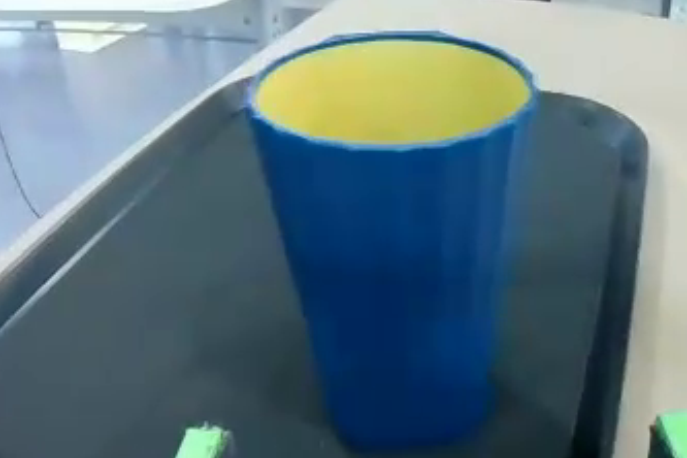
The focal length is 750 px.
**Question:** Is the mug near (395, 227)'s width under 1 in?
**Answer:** No

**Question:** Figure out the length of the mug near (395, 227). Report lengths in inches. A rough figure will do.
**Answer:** 5 in

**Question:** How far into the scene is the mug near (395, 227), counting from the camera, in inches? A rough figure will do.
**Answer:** 7 in

